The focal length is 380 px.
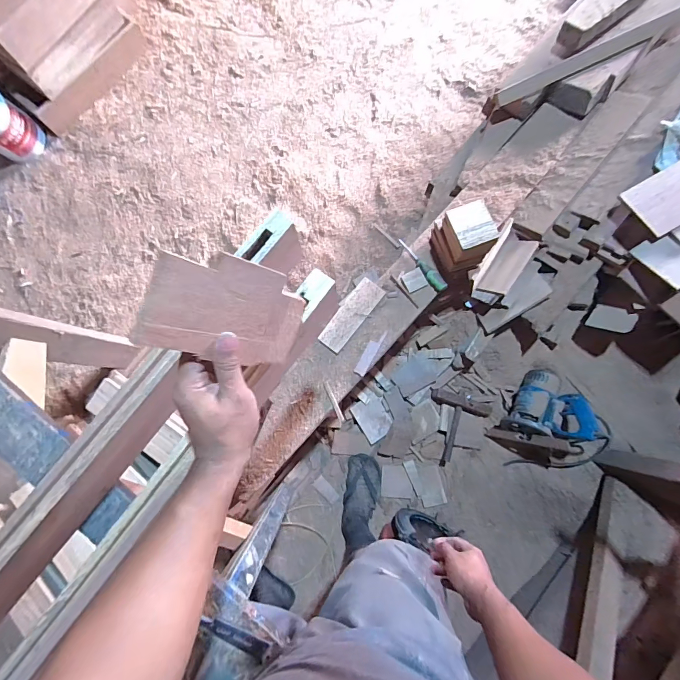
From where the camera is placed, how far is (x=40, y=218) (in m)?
1.40

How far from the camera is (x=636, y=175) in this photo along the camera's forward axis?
97.7cm

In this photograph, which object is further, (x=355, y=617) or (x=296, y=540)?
(x=296, y=540)

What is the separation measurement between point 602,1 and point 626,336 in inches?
35.54

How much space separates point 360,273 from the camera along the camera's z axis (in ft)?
4.44

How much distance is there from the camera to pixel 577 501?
3.718ft

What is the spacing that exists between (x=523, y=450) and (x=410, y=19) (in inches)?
65.16

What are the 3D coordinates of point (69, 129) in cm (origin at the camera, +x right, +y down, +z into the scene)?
(-97.2, -75.6, 138.3)

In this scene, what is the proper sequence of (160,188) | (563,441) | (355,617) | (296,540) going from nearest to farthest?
(355,617) → (563,441) → (296,540) → (160,188)

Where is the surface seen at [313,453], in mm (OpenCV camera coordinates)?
(-87, 374, 1269)

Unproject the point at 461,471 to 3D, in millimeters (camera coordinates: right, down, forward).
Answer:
(392, 424, 1244)

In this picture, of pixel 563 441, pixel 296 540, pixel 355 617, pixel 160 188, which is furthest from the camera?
pixel 160 188

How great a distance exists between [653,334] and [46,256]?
1.97m

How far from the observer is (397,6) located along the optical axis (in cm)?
150.5

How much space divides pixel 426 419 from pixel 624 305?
2.122ft

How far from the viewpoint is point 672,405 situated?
1.08 meters

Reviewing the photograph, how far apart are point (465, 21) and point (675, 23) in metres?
0.71

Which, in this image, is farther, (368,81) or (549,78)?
(368,81)

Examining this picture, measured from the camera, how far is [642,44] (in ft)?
3.35

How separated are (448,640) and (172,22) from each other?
2002 millimetres

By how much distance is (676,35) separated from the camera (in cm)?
105.7

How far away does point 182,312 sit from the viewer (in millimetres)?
324

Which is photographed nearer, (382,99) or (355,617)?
(355,617)
